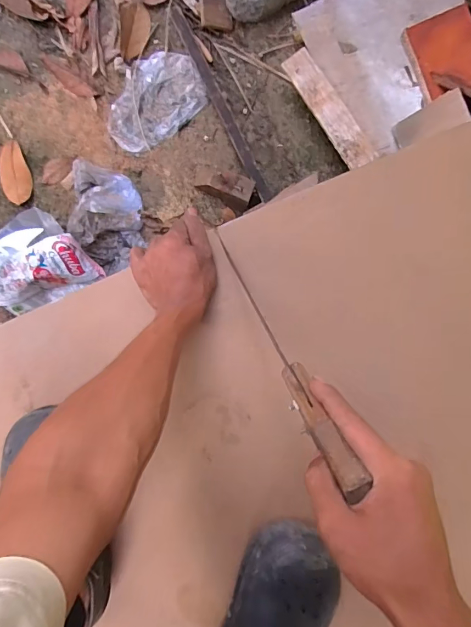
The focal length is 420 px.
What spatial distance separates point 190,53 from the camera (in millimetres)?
774

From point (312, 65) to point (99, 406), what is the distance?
0.695m

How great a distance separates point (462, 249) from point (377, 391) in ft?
0.811

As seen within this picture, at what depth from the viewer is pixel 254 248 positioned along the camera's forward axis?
0.525 metres

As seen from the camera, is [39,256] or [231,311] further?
[39,256]

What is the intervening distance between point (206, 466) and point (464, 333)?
0.436 meters

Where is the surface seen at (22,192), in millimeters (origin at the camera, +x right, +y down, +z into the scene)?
(-409, -232, 805)

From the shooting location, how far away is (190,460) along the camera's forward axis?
528 mm

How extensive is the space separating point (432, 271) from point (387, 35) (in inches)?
16.96

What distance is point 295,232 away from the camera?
0.551m

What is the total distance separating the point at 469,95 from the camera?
2.168 feet

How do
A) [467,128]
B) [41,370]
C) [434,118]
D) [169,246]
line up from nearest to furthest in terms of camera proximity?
[169,246] < [41,370] < [467,128] < [434,118]

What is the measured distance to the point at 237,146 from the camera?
779 millimetres

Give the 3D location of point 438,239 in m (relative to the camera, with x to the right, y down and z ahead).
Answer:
(0.302, -0.111, 0.625)

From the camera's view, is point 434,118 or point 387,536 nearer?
point 387,536

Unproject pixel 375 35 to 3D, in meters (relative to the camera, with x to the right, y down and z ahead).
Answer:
(0.244, -0.485, 0.729)

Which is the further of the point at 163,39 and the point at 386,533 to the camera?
the point at 163,39

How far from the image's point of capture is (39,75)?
78.2 centimetres

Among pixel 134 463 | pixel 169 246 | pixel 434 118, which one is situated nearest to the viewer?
pixel 134 463

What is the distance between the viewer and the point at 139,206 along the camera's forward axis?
31.50 inches

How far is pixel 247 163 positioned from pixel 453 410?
0.548 meters

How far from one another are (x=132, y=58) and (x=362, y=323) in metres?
0.640

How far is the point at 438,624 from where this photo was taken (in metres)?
0.228
